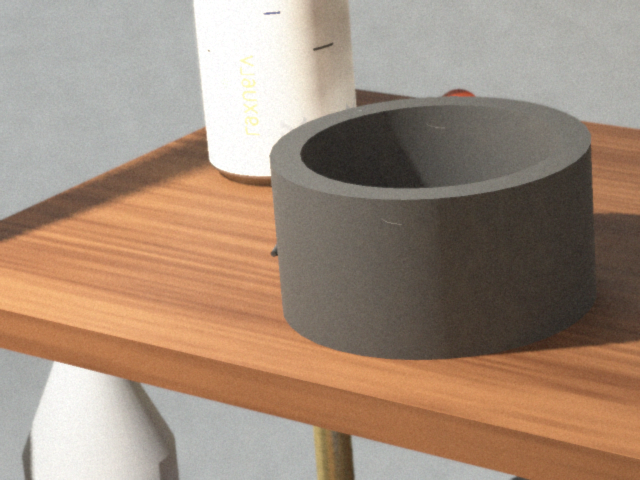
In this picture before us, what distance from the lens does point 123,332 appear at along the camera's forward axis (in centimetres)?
69.1

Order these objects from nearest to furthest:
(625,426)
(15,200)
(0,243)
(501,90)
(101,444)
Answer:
1. (625,426)
2. (0,243)
3. (101,444)
4. (15,200)
5. (501,90)

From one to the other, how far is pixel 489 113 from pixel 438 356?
94mm

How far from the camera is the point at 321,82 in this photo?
0.792 metres

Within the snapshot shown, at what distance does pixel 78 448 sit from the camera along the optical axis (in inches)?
34.91

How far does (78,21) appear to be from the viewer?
5.216 m

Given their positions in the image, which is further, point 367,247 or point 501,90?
point 501,90

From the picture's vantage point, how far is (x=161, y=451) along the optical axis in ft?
2.952

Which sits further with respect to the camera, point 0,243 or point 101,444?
point 101,444

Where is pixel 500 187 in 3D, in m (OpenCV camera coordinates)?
(0.050, -0.014, 0.642)

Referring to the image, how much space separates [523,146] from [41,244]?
16.7cm

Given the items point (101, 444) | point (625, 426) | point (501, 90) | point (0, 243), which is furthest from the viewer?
point (501, 90)

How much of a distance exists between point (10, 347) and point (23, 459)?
0.195 meters

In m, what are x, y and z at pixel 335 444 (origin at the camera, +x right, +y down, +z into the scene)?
(0.006, 0.085, 0.967)

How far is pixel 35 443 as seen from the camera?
0.899 meters

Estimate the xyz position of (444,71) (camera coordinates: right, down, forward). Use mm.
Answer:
(248, -335, 4635)

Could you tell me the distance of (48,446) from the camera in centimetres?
89.2

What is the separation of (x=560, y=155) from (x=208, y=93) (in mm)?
179

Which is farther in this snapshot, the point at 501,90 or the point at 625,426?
the point at 501,90

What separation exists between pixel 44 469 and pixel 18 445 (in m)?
2.279

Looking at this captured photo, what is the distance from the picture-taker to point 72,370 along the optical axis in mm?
889

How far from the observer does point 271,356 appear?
66.6cm

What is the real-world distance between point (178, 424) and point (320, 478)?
7.234ft
